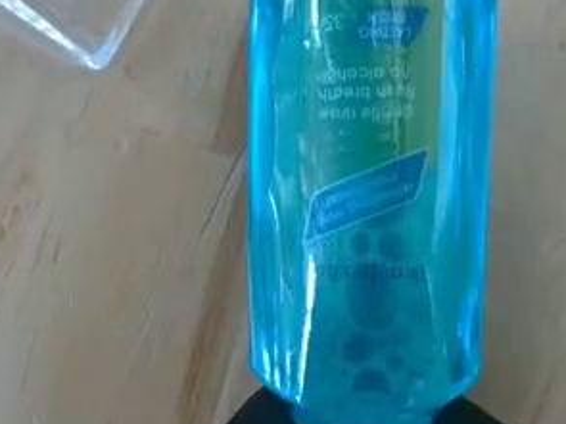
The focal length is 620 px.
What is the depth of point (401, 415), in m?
0.090
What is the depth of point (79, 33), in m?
0.106
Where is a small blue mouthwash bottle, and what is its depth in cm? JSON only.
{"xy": [373, 22], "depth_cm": 8.1}
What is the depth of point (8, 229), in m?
0.111
